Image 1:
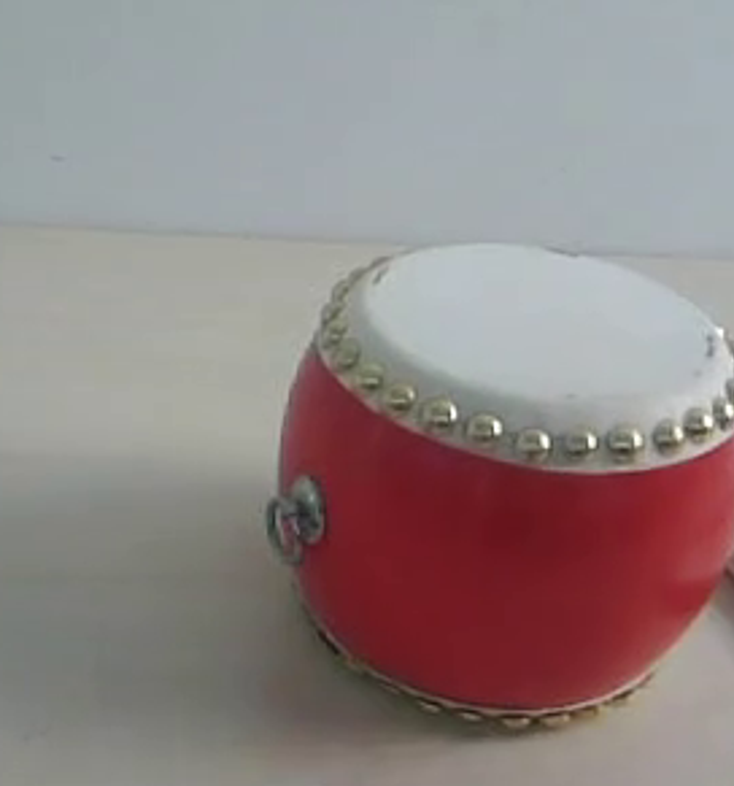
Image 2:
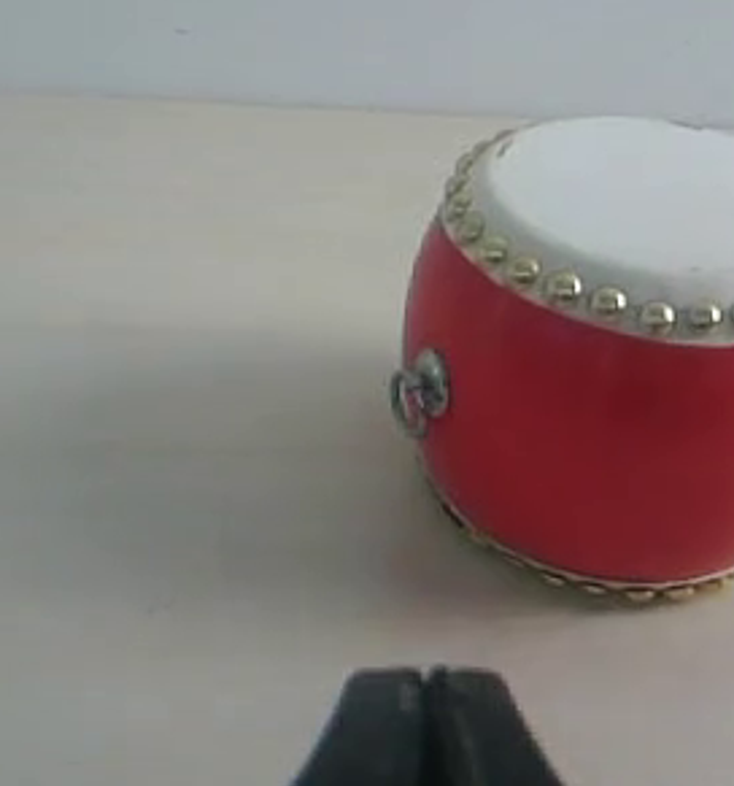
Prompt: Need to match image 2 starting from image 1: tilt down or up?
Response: down

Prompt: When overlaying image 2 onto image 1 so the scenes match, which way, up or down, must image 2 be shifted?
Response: down

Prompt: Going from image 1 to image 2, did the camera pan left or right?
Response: left

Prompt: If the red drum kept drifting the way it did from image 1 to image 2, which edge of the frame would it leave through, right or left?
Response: right

